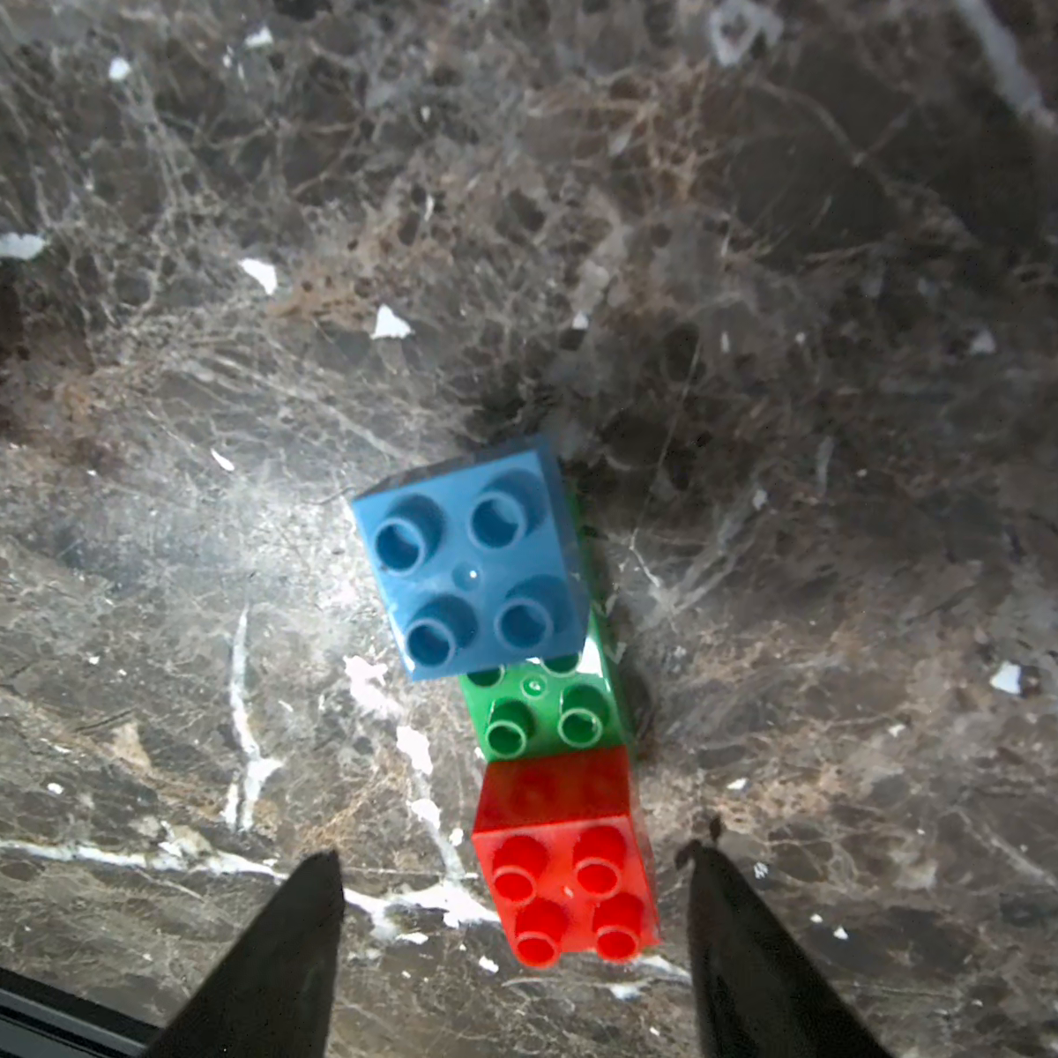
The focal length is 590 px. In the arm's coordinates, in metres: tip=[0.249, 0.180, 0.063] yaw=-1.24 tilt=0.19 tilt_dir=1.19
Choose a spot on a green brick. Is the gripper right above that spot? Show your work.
Green brick: pixel (545, 715)
Where the gripper would land: (529, 746)
Offset right in the image ≈ 0.003 m
Offset up in the image ≈ 0.005 m
Image right, in the arm's axes = (cos(yaw), sin(yaw)) = (cos(-1.24), sin(-1.24)) = (0.325, -0.946)
Image up, in the arm's axes = (-sin(yaw), cos(yaw)) = (0.946, 0.325)
Move = offset right * image right + offset up * image up = 0.003 * (0.325, -0.946) + 0.005 * (0.946, 0.325) = (0.006, -0.001) m
Goal = tip + move = (0.249, 0.180) + (0.006, -0.001) = (0.255, 0.179) m
Distance to move = sqrt(0.006^2 + (-0.001)^2) = 0.006 m
Lined up (within 0.02 m)? 0.006 < 0.02, so yes
